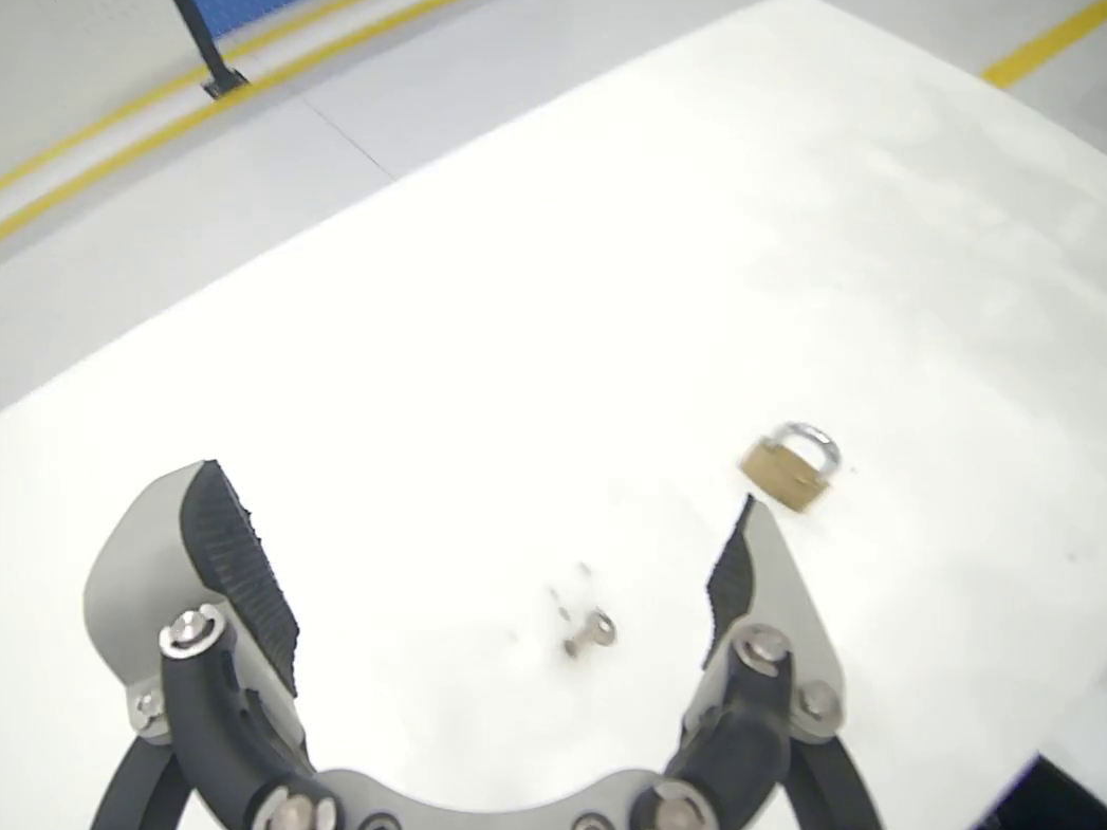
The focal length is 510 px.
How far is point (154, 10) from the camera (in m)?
1.384
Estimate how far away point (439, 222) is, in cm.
42.5
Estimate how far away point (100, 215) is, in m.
1.403
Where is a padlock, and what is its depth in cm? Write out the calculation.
Position in the image: (777, 472)
Edge pixels: (768, 436), (823, 491)
Size in the image = sqrt((823 - 768)**2 + (491 - 436)**2) = 78 px
Actual size ~ 4.1 cm
Depth = focal length * actual size / size in the image = 510 * 4.1 / 78 = 26.8 cm
